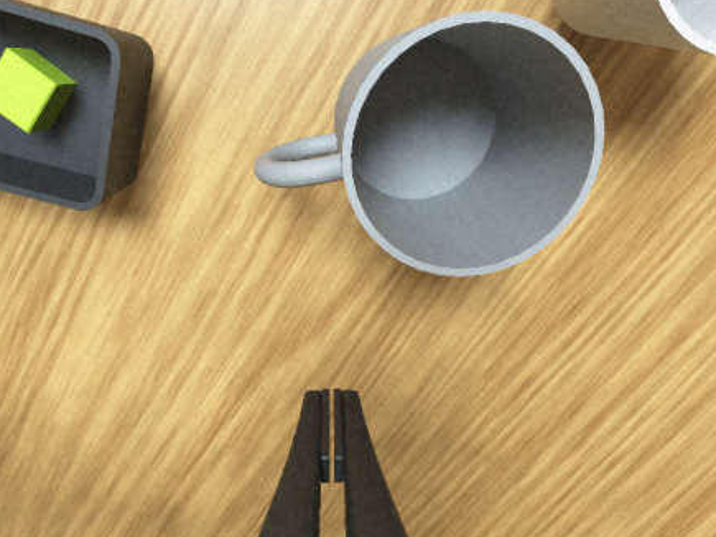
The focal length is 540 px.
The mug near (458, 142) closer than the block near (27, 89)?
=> no
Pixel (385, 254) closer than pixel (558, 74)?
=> no
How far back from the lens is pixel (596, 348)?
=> ~34.6 cm
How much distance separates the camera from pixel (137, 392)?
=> ~33.6 cm
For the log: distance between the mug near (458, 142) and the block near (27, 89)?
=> ~21.4 cm
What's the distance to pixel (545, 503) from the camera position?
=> ~38.9 cm
